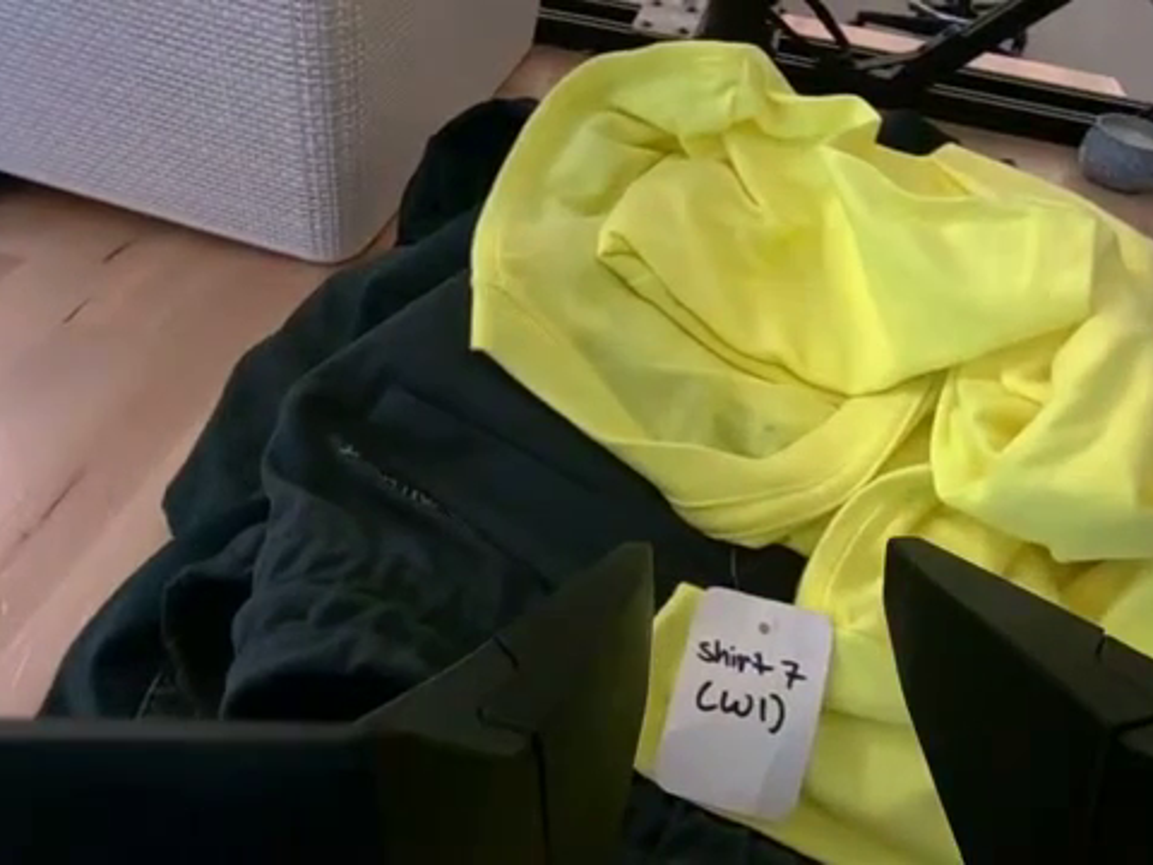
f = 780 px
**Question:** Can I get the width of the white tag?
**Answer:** About 3.5 centimeters across.

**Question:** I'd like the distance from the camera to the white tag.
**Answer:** I'd say 18.7 centimeters.

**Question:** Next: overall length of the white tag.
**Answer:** Around 5.1 centimeters, longest side.

